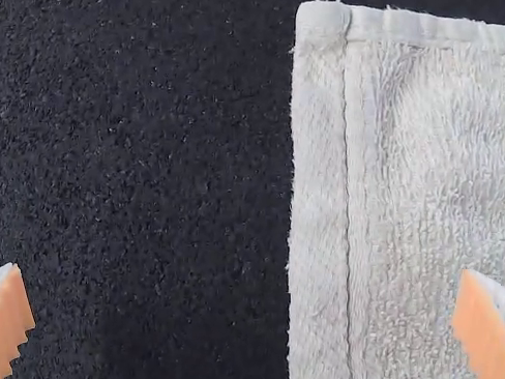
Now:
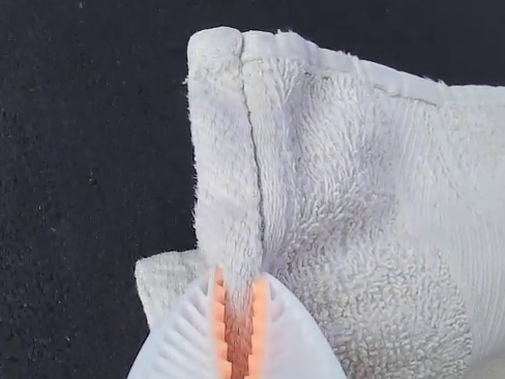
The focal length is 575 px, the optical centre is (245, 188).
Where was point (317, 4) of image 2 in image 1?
out of view
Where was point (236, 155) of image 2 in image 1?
moved
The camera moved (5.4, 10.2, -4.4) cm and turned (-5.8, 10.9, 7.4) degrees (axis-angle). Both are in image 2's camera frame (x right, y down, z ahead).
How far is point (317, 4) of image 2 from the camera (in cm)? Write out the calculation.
In image 1: out of view, so can't triangulate
Depth ~ 19.1 cm
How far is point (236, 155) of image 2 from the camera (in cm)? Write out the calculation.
In image 1: it moved, so can't triangulate
Depth ~ 12.7 cm
